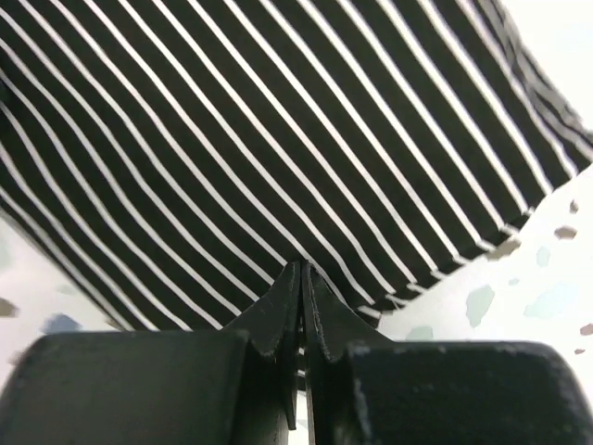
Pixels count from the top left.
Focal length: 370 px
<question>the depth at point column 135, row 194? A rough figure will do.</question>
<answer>The z-distance from the camera to point column 135, row 194 is 156 millimetres.</answer>
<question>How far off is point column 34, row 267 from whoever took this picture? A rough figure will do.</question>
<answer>The camera is separated from point column 34, row 267 by 174 millimetres.</answer>
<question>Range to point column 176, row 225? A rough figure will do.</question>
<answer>In camera coordinates, point column 176, row 225 has a depth of 159 millimetres.</answer>
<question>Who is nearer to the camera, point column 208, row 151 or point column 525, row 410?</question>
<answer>Comparing point column 208, row 151 with point column 525, row 410, the nearer to the camera is point column 525, row 410.</answer>
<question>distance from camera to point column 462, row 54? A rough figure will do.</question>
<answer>Measured from the camera, point column 462, row 54 is 130 millimetres away.</answer>
